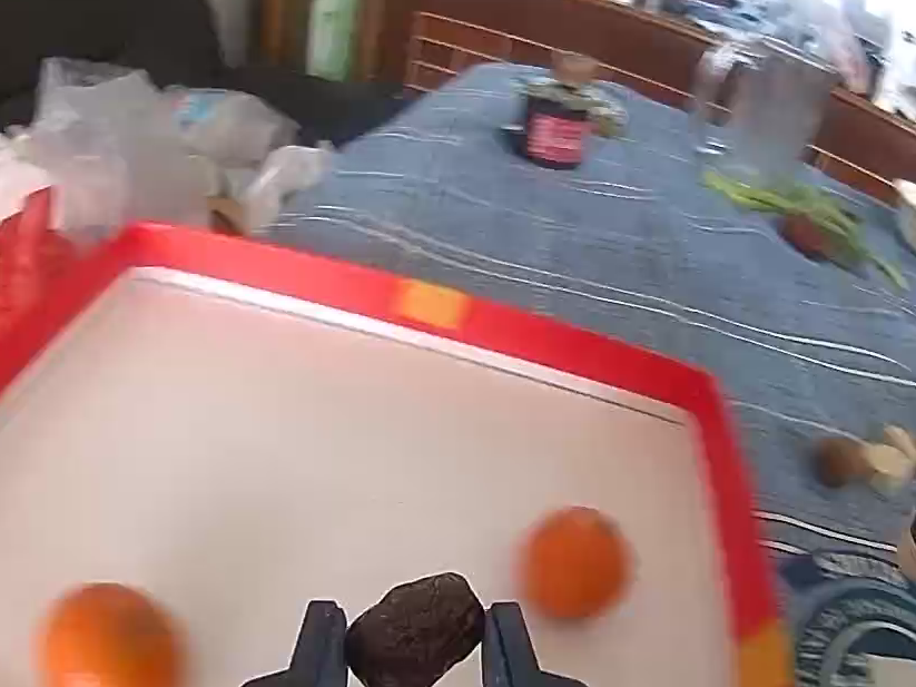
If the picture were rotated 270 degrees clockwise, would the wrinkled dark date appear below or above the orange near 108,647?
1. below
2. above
2
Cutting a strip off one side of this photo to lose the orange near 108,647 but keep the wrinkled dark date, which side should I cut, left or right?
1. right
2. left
2
